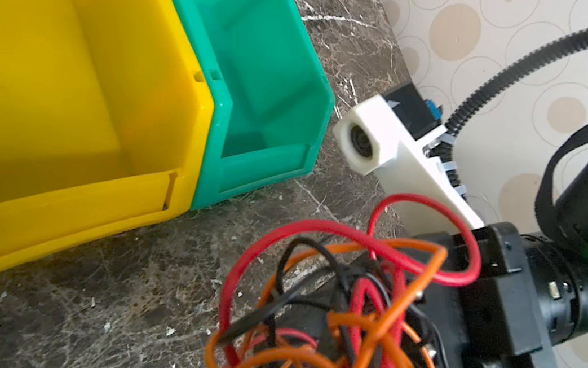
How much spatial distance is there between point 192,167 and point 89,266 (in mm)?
70

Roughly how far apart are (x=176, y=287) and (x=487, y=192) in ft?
1.971

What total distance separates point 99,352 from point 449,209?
187 mm

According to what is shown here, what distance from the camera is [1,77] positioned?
0.220 m

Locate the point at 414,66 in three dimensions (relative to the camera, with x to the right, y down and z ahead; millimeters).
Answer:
(252, -229, 743)

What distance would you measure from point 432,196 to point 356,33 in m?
0.444

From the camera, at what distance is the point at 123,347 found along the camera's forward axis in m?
0.225

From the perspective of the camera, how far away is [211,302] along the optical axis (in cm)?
26.5

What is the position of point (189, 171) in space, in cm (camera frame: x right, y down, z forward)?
(-5.6, -0.8, 22.2)

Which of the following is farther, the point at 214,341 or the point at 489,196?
the point at 489,196

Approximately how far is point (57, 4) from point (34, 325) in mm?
175

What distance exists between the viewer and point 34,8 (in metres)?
0.241

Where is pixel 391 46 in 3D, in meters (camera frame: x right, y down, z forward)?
(0.181, -0.238, 0.658)

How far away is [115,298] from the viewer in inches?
9.00

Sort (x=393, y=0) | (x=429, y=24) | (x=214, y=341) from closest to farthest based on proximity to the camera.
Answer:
(x=214, y=341) < (x=429, y=24) < (x=393, y=0)

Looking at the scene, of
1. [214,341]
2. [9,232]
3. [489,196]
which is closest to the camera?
[214,341]

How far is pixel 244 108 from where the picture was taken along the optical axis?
13.35 inches

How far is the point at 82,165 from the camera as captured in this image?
23.3 centimetres

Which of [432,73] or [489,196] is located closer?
[489,196]

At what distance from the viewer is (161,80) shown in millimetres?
221

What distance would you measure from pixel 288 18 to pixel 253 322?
26.3 centimetres

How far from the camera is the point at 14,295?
0.202 metres
